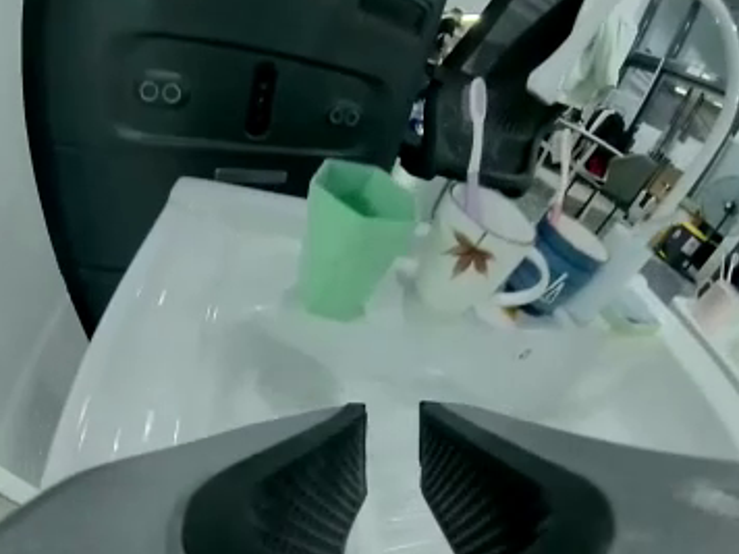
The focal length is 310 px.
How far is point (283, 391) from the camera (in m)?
0.178
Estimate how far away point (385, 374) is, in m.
0.233
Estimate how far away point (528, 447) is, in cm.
6.7
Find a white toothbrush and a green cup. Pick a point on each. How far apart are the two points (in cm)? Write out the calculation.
White toothbrush: pixel (476, 129), depth: about 24.1 cm
Green cup: pixel (358, 239), depth: about 16.7 cm
Offset across the image: about 12.5 cm
Depth offset = 24.1 - 16.7 = 7.4 cm
Total distance = sqrt(offset across the image^2 + depth offset^2) = sqrt(12.5^2 + 7.4^2) = 14.5 cm
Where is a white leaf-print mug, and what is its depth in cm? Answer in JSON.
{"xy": [470, 243], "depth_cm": 21.3}
